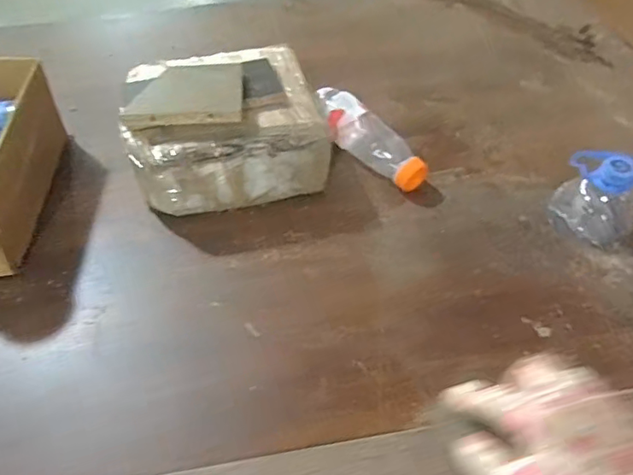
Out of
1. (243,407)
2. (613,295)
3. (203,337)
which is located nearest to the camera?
(243,407)

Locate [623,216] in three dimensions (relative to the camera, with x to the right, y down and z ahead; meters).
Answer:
(0.350, -0.024, 0.649)

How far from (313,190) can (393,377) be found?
248 mm

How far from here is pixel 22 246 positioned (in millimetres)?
569

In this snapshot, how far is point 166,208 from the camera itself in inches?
24.08

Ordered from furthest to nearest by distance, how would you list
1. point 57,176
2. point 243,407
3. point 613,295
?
1. point 57,176
2. point 613,295
3. point 243,407

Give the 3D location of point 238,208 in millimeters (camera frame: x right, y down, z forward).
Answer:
(-97, -36, 638)

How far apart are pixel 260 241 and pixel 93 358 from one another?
0.723 ft

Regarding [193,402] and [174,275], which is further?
[174,275]

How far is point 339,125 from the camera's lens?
0.674m

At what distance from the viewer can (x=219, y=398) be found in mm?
487

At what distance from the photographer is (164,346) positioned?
520mm

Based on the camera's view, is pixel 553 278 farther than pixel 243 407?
Yes

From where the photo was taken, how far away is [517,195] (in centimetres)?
67.8

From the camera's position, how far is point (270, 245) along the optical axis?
0.604m

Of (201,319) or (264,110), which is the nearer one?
(201,319)

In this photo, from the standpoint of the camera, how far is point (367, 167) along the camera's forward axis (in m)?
0.686

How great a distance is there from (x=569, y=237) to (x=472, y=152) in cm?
16.0

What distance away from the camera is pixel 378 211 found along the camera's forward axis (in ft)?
2.122

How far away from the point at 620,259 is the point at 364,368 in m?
0.320

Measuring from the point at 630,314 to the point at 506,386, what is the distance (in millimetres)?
282

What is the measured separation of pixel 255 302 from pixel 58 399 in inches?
8.41

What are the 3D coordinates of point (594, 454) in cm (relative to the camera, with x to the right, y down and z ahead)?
(15.2, 12.0, 30.6)
